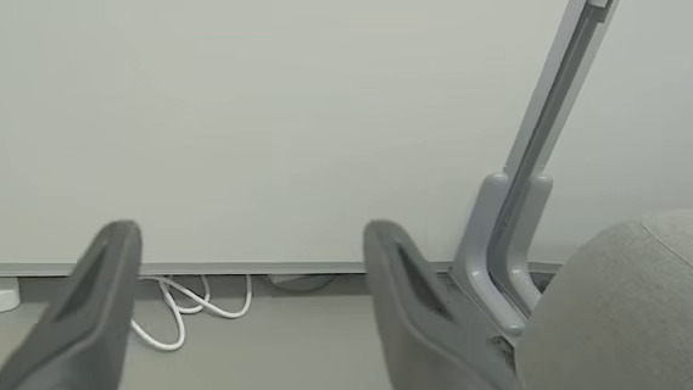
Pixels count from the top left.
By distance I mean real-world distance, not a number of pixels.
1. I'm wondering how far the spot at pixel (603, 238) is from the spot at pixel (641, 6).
37.0 centimetres.
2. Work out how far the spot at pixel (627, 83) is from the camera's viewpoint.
89.9 centimetres.
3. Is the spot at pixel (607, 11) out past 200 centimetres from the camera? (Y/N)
N.
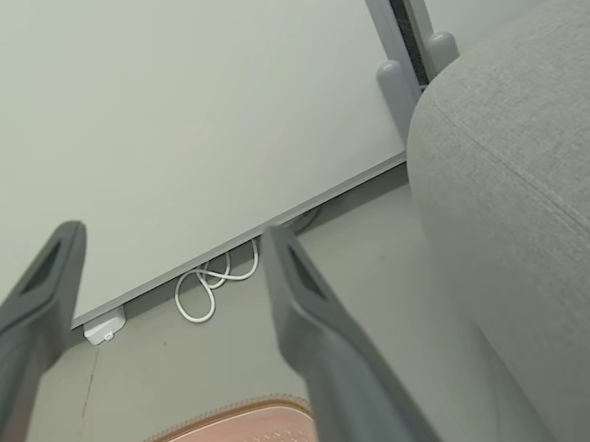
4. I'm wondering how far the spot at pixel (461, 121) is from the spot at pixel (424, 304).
36.5 centimetres.
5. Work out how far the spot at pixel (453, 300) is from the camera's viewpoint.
67.9 centimetres.
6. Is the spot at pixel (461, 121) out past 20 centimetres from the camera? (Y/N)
Y.
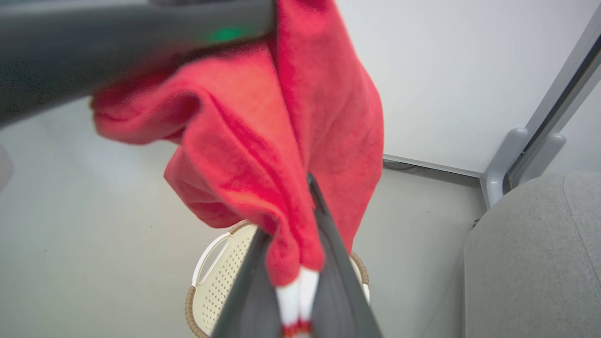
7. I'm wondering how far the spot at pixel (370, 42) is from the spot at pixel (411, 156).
35.4 centimetres.
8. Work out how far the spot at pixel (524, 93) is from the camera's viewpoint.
48.3 centimetres.
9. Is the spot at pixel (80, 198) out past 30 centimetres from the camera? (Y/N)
Y.
